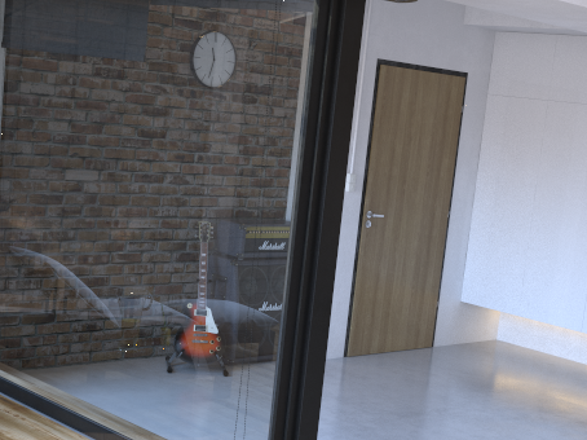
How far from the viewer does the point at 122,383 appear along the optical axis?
395 centimetres

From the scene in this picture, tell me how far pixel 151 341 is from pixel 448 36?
16.7ft

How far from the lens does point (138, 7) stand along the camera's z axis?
12.4 ft

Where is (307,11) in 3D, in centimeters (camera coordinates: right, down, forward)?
(5, -73, 405)

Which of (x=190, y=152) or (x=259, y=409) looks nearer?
(x=190, y=152)

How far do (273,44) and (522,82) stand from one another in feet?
16.3

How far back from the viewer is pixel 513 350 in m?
9.11

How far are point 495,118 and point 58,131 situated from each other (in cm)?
560

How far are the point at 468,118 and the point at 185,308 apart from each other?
17.0ft

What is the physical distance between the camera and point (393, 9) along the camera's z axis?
8.03m

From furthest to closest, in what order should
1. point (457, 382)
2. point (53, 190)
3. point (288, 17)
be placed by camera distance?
point (457, 382) → point (288, 17) → point (53, 190)

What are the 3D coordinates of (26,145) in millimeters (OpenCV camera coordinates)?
(-839, -231, 3700)

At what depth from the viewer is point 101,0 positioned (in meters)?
3.74

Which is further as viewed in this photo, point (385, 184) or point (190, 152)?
point (385, 184)

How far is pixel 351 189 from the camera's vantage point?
7.96 meters

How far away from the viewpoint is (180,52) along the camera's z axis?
153 inches

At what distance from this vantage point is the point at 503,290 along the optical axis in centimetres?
874

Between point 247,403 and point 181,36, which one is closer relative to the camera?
point 181,36

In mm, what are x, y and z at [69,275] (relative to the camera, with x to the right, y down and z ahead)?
(-734, 183, 3817)

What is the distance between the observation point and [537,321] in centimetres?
918

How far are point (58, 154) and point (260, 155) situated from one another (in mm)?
705

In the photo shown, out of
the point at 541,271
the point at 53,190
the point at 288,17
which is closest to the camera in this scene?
the point at 53,190

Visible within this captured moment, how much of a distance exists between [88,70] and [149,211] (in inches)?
19.8
